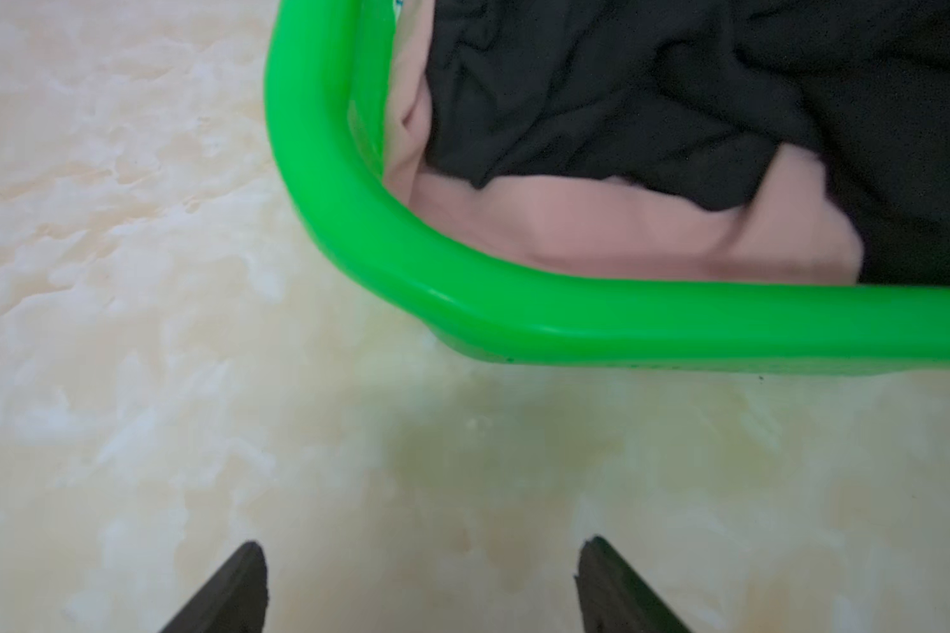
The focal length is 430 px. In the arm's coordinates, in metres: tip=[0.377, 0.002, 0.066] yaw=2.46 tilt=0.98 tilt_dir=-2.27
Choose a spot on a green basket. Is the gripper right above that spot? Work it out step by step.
Green basket: at (505, 312)
Going straight down, the gripper lands at: (410, 566)
Offset right in the picture ~ 0.013 m
Offset up in the picture ~ 0.033 m
Picture right, in the arm's axes = (cos(yaw), sin(yaw)) = (cos(2.46), sin(2.46)) = (-0.777, 0.630)
Picture up, in the arm's axes = (-sin(yaw), cos(yaw)) = (-0.630, -0.777)
Move = offset right * picture right + offset up * picture up = 0.013 * (-0.777, 0.630) + 0.033 * (-0.630, -0.777) = (-0.031, -0.017) m
New position = tip + move = (0.377, 0.002) + (-0.031, -0.017) = (0.346, -0.015) m
Length of the move = sqrt((-0.031)**2 + (-0.017)**2) = 0.035 m
Lined up (within 0.02 m)? 0.035 >= 0.02, so no
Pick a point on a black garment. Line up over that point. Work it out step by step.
Black garment: at (636, 57)
Going straight down, the gripper lands at: (410, 566)
Offset right in the picture ~ 0.069 m
Offset up in the picture ~ 0.129 m
Picture right, in the arm's axes = (cos(yaw), sin(yaw)) = (cos(2.46), sin(2.46)) = (-0.777, 0.630)
Picture up, in the arm's axes = (-sin(yaw), cos(yaw)) = (-0.630, -0.777)
Move = offset right * picture right + offset up * picture up = 0.069 * (-0.777, 0.630) + 0.129 * (-0.630, -0.777) = (-0.135, -0.057) m
New position = tip + move = (0.377, 0.002) + (-0.135, -0.057) = (0.242, -0.055) m
Length of the move = sqrt((-0.135)**2 + (-0.057)**2) = 0.147 m
Lined up before moving (within 0.02 m)? 0.147 >= 0.02, so no
